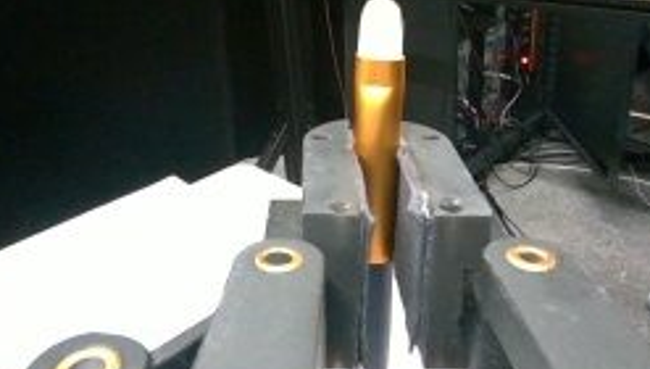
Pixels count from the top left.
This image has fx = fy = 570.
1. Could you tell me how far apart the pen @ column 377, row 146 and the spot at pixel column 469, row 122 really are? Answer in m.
1.8 m
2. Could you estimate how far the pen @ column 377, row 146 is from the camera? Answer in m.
0.1 m
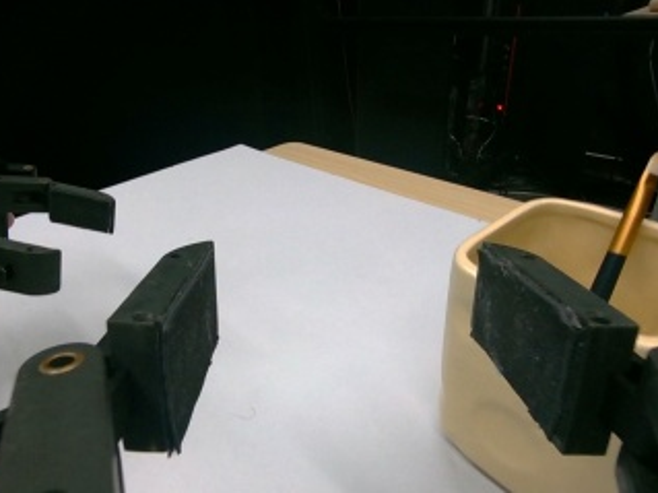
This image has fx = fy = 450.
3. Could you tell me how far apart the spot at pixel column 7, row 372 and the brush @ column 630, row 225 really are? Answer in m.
0.4 m
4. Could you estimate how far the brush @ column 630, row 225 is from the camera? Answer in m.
0.2 m
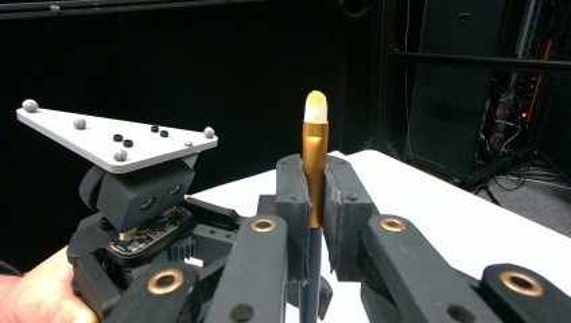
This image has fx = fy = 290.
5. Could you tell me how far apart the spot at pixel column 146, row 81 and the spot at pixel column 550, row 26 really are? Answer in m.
1.9 m
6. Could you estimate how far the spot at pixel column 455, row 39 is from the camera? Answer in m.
1.3 m
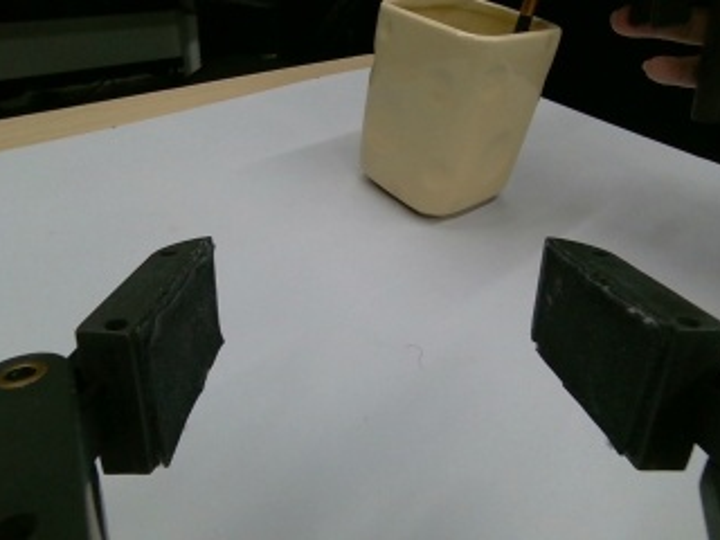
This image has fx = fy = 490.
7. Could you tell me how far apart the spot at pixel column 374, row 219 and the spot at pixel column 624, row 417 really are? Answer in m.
0.2 m
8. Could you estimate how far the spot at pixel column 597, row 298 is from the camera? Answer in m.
0.1 m
